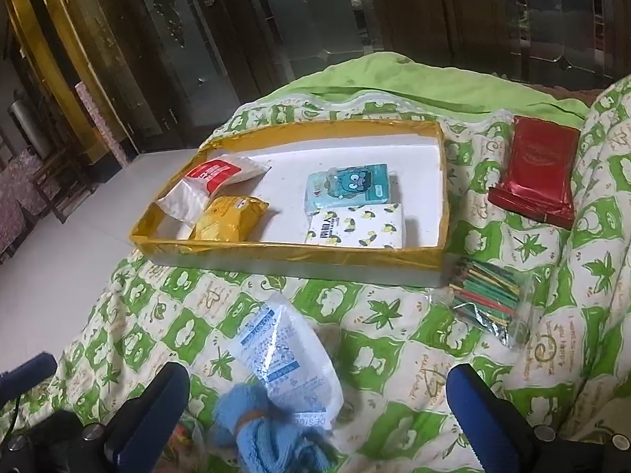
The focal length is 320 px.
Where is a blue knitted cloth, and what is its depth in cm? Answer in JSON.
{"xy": [280, 455], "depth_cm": 14.3}
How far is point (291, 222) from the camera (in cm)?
29.3
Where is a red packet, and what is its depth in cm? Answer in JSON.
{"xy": [533, 187], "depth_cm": 21.6}
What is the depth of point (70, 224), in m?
1.875
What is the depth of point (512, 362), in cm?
15.6
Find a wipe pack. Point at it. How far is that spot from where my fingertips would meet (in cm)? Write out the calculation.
Where the fingertips would meet: at (320, 360), depth ≈ 12.9 cm
Wipe pack: at (277, 344), depth ≈ 18.0 cm
Forward = object depth - fingertip depth = 18.0 - 12.9 = 5.1 cm
Right of the fingertips ≈ -2.4 cm
Down from the fingertips ≈ 0.5 cm
Distance = sqrt(forward^2 + right^2 + down^2) = sqrt(5.1^2 + (-2.4)^2 + 0.5^2) = 5.7 cm
